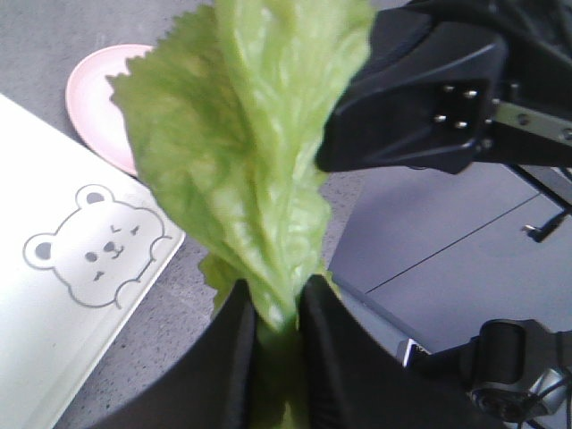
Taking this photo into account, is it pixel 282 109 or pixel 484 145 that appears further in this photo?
pixel 484 145

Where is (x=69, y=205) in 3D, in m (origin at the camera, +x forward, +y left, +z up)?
(0.419, 0.195, -0.008)

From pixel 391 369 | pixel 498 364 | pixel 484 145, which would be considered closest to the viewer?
pixel 391 369

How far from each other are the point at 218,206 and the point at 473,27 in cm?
11.4

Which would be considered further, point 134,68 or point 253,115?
point 134,68

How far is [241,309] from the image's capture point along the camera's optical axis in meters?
0.096

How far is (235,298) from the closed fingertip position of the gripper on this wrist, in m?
0.022

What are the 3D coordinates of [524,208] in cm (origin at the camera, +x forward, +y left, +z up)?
(99.8, -55.3, -2.7)

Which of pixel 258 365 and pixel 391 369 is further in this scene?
pixel 258 365

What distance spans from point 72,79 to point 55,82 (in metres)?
0.032

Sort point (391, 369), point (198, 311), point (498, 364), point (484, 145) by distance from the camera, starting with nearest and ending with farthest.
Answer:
point (391, 369), point (484, 145), point (498, 364), point (198, 311)

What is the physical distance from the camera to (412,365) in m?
0.441

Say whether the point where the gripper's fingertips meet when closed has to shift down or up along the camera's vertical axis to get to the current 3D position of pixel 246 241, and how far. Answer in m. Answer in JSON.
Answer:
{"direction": "up", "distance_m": 0.020}

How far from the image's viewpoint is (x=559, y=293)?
1.110m

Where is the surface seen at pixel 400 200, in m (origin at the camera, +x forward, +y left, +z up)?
(1.137, -0.318, -0.011)

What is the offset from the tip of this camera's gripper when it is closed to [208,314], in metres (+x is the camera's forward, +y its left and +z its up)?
(0.311, 0.066, -0.085)

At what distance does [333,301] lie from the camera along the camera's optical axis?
10.0cm

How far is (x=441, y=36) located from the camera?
154mm

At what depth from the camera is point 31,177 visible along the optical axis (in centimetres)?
41.7

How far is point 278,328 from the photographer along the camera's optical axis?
0.330 ft

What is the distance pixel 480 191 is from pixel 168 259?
0.821 m

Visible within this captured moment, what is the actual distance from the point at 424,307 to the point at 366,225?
349 millimetres

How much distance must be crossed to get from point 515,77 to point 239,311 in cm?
13.5

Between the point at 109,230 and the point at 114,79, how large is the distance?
1.093ft

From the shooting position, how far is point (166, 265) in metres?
0.436

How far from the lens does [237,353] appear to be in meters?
0.080

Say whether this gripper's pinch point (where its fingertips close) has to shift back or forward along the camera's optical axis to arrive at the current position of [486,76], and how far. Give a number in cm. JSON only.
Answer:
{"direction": "forward", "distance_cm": 3.2}
